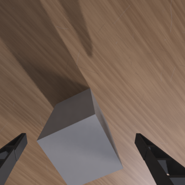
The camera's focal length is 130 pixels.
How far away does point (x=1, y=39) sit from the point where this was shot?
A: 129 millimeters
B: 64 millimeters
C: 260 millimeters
A
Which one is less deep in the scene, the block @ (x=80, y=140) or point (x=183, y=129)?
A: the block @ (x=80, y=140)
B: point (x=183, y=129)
A
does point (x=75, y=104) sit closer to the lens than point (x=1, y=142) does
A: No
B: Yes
B
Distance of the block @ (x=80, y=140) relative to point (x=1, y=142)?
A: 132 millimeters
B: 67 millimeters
A
